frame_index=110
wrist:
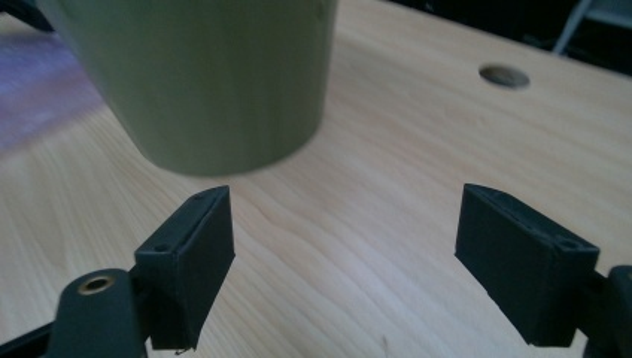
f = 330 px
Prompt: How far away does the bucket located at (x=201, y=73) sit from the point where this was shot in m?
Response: 0.169

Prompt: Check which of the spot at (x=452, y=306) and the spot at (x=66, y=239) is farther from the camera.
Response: spot at (x=66, y=239)

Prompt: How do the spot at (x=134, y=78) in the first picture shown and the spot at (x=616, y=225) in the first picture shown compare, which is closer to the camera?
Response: spot at (x=134, y=78) in the first picture shown

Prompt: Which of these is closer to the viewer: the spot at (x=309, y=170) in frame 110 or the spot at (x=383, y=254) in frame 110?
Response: spot at (x=383, y=254) in frame 110

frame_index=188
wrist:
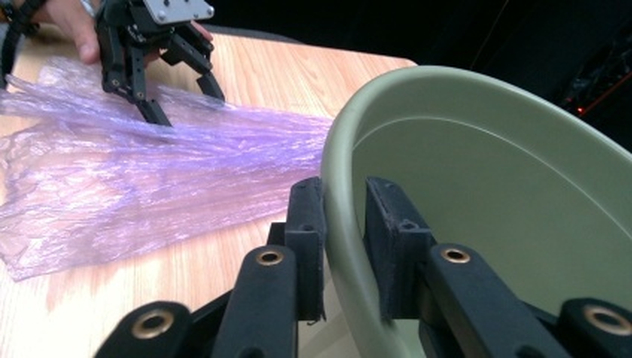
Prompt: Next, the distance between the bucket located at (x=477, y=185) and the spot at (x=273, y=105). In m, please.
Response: 0.283

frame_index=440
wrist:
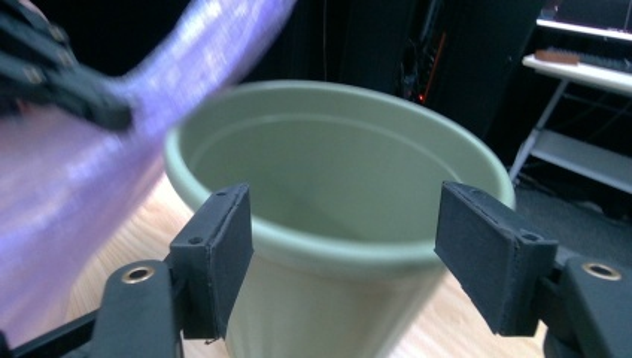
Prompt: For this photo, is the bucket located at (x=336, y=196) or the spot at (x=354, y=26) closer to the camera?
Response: bucket located at (x=336, y=196)

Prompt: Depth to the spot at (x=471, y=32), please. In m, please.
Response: 1.677

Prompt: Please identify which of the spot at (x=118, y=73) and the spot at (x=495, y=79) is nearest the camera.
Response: spot at (x=118, y=73)

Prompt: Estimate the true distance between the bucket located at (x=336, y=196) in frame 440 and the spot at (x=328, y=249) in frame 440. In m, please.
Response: 0.195

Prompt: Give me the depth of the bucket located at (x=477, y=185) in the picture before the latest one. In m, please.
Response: 0.228

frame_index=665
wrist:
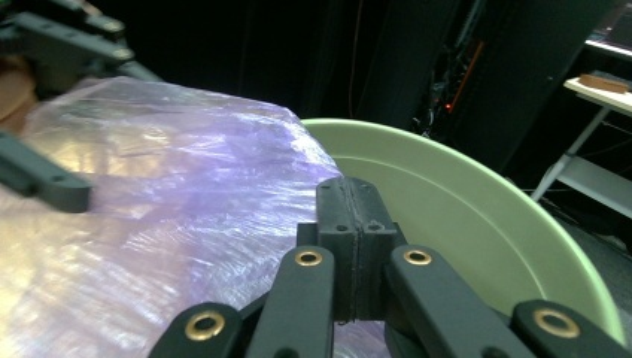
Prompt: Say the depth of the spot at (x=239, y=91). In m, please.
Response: 1.526

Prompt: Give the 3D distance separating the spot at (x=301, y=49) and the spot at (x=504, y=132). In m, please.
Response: 1.072

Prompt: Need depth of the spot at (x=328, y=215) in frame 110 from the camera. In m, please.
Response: 0.208

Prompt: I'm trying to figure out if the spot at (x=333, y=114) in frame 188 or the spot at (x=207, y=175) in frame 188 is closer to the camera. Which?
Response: spot at (x=207, y=175) in frame 188

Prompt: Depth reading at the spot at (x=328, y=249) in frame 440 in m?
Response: 0.142

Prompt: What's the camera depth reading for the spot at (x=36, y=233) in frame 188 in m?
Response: 0.247

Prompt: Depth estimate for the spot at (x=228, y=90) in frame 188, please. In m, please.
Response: 0.420

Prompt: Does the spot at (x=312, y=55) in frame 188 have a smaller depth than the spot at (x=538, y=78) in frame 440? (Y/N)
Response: Y

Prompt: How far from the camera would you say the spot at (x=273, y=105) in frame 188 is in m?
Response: 0.430

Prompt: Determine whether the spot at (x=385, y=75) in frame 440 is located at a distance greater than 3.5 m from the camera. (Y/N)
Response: N

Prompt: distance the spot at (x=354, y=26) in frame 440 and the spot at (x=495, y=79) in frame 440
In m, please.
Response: 0.716

